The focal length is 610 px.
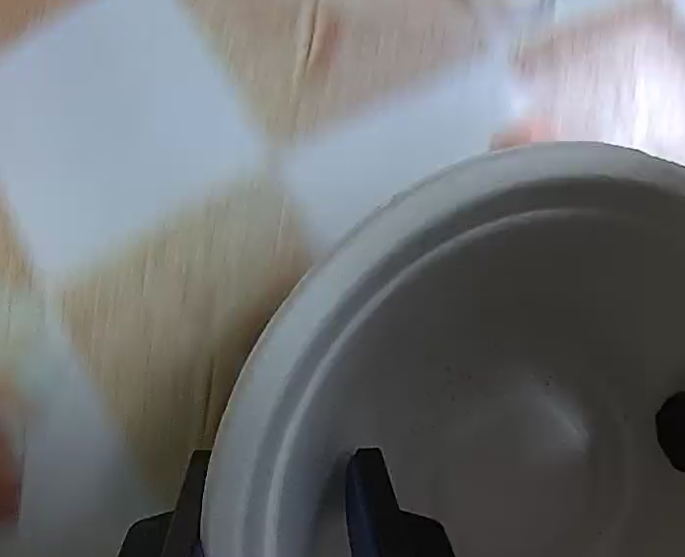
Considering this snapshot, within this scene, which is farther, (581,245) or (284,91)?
(284,91)

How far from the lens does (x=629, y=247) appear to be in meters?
0.111

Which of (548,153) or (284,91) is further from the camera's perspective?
(284,91)

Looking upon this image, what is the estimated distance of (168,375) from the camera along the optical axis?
134mm

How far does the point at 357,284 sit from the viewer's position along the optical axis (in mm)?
94

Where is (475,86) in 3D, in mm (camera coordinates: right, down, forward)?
(33, -47, 142)

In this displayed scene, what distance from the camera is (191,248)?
13.6cm

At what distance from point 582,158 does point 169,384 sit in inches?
3.91

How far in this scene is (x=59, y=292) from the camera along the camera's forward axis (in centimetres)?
13.4

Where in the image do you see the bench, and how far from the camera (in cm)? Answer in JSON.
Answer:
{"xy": [122, 158], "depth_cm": 13.6}

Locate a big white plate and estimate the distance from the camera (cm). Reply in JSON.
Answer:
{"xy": [526, 394], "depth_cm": 13.3}

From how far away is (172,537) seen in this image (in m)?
0.087

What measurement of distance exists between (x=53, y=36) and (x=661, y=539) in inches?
7.95

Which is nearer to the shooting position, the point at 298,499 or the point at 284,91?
the point at 298,499

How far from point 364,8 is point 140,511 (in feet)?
0.440

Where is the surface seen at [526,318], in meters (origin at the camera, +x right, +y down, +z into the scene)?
(0.039, 0.008, 0.125)

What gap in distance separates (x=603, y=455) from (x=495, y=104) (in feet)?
0.292

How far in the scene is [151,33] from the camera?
5.45 inches

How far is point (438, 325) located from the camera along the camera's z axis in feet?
0.389
